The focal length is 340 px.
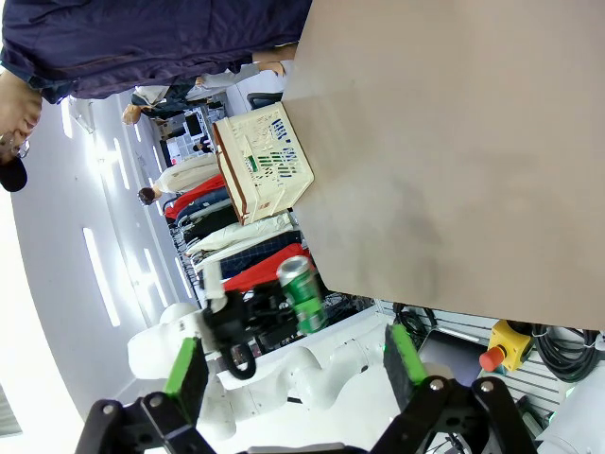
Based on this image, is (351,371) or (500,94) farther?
(351,371)

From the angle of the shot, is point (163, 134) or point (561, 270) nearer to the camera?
point (561, 270)

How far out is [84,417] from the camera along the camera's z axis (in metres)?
1.778

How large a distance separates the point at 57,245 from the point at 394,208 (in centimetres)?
296.5

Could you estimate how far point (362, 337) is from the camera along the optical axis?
44.01 inches

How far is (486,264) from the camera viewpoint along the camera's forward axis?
39.3cm

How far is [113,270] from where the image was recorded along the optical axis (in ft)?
12.387

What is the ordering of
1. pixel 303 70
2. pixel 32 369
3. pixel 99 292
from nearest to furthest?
pixel 303 70, pixel 32 369, pixel 99 292

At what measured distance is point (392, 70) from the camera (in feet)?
1.379

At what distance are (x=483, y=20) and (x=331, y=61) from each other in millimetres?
355

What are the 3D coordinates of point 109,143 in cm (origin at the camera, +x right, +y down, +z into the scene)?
(-325.3, -152.6, 492.8)

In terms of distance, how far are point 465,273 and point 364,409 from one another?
5.767ft

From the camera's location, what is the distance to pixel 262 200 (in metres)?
0.908

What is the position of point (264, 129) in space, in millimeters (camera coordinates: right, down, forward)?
(-104, -285, 889)

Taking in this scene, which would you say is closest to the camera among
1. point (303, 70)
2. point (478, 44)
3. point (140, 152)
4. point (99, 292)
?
point (478, 44)

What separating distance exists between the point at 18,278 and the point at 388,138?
2.497 m

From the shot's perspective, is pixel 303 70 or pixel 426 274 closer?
pixel 426 274

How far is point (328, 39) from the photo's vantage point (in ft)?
1.759

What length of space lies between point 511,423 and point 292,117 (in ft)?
2.956

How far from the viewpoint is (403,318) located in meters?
0.970

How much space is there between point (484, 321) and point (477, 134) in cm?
47.6

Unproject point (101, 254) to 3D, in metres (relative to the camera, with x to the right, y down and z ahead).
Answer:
(-2.362, 0.246, 3.503)

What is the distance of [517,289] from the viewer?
348 mm
